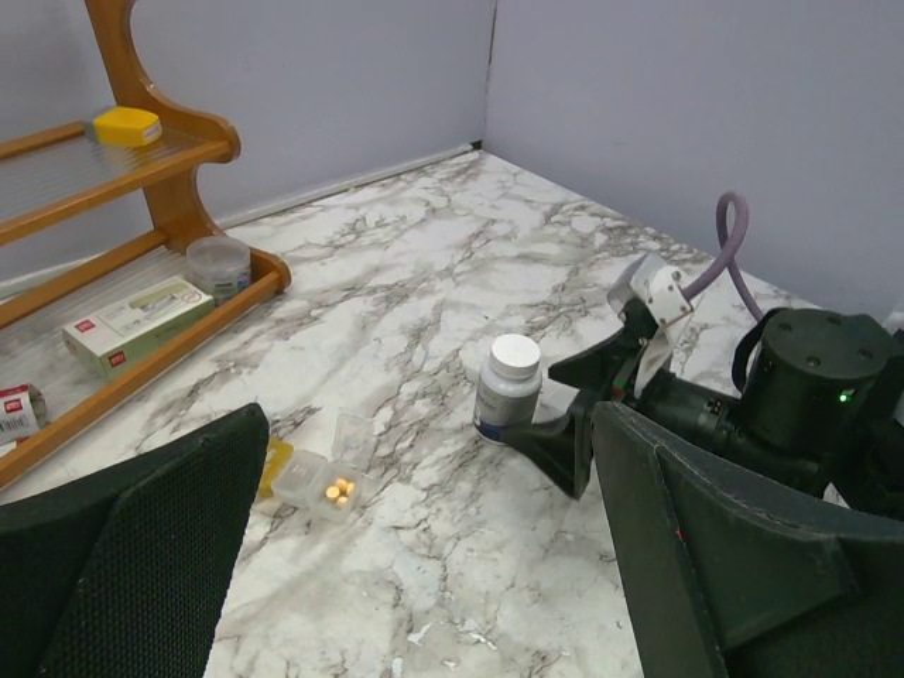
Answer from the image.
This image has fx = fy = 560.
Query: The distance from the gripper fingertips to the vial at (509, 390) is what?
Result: 28.1 centimeters
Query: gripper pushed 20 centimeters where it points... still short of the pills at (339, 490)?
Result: no
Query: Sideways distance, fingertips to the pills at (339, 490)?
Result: 8.0 centimeters to the left
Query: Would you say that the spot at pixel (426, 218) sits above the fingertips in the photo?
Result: yes
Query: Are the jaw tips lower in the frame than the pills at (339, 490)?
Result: no
